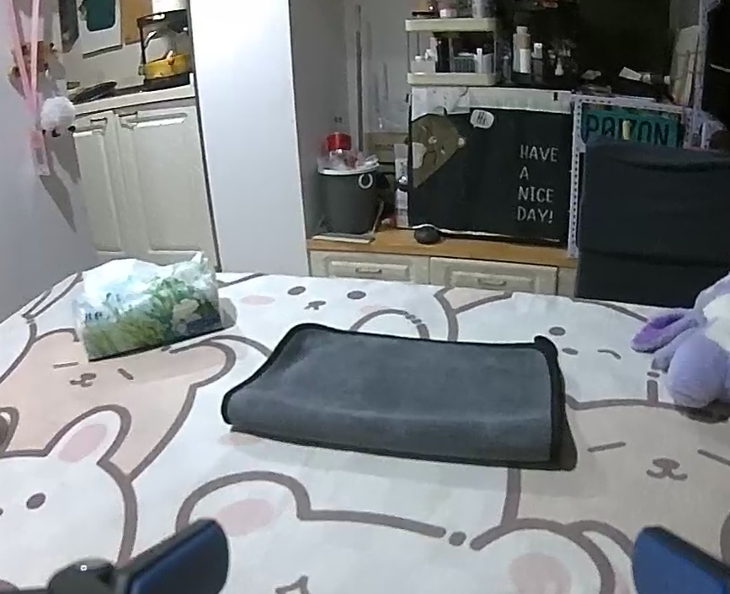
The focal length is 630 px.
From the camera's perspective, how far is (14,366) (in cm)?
72.0

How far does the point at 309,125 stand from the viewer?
7.981 ft

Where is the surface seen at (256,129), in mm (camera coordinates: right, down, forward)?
(-435, -666, 2402)

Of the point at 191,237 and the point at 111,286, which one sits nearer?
the point at 111,286

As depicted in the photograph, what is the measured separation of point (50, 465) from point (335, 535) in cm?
30.1

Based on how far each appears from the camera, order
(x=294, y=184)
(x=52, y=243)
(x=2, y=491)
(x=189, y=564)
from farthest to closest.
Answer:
(x=294, y=184)
(x=52, y=243)
(x=2, y=491)
(x=189, y=564)

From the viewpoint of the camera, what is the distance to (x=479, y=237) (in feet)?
7.87

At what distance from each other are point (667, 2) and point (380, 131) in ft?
4.41

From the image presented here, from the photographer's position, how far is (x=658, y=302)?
133.3 cm

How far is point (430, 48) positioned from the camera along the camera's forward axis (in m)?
2.24

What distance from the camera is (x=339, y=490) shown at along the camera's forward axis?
48.5 cm

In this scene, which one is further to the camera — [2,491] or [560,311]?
[560,311]

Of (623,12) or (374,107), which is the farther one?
(374,107)

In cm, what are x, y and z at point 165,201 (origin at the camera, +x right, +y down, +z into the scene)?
(-90.1, -44.3, 271.7)

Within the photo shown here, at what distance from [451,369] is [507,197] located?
1.78 m

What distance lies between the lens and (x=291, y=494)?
0.48 metres

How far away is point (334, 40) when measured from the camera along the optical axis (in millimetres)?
2499

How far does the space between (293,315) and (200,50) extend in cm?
194.1

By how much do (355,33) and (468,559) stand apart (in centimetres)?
252.9

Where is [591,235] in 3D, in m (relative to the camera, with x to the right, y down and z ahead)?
(0.491, -0.144, 1.312)

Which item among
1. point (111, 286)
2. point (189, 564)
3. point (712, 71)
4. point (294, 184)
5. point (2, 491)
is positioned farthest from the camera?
point (294, 184)

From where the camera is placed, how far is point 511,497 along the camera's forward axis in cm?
46.0

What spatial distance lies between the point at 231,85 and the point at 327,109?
1.366 feet
